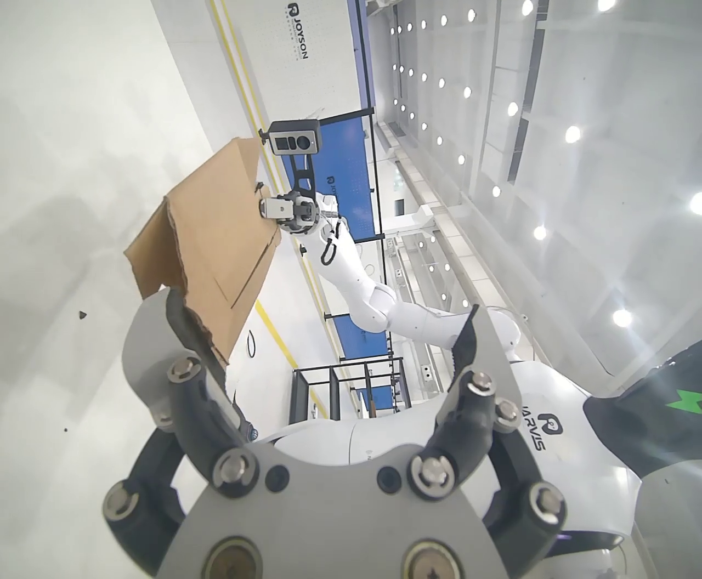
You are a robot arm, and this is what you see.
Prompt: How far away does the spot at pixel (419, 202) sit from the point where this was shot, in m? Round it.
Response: 6.8 meters

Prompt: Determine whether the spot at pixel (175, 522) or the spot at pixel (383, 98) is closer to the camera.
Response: the spot at pixel (175, 522)

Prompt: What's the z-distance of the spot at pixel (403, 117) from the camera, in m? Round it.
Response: 7.1 meters

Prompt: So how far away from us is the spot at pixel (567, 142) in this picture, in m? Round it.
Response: 3.5 meters

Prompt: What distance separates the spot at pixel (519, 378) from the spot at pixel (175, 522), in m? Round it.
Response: 0.5 meters

